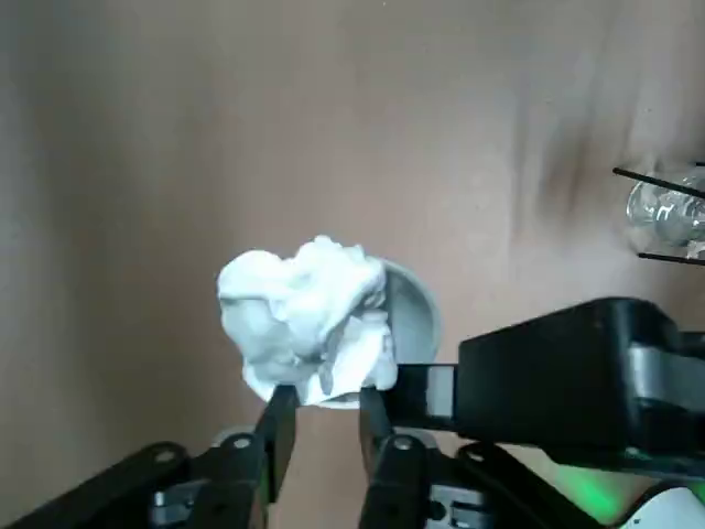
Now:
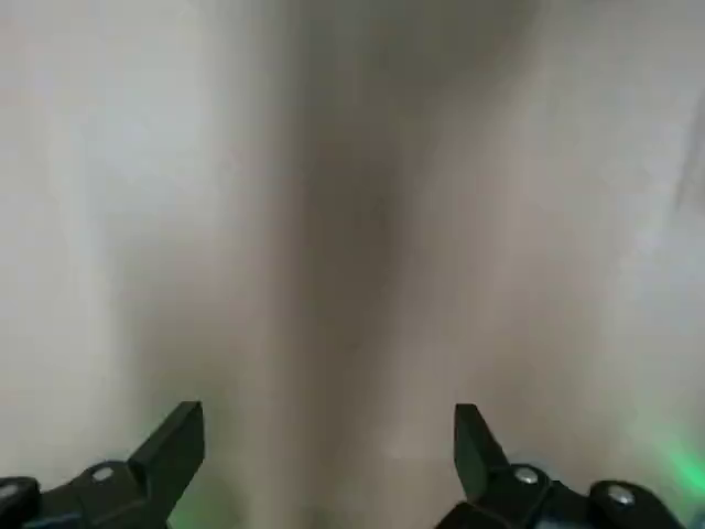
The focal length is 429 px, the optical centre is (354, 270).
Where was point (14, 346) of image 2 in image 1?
out of view
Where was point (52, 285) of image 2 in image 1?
out of view
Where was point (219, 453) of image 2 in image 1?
out of view
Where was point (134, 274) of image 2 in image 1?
out of view
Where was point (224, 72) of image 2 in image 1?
out of view
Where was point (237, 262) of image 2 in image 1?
out of view
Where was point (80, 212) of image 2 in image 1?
out of view
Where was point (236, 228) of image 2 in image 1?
out of view
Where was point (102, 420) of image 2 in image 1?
out of view
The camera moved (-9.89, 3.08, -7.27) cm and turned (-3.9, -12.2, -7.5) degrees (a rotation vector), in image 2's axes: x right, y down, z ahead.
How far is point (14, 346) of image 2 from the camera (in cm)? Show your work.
In image 1: out of view, so can't triangulate
Depth by eye ≈ 46.6 cm
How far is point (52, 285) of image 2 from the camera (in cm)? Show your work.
In image 1: out of view, so can't triangulate
Depth by eye ≈ 43.9 cm
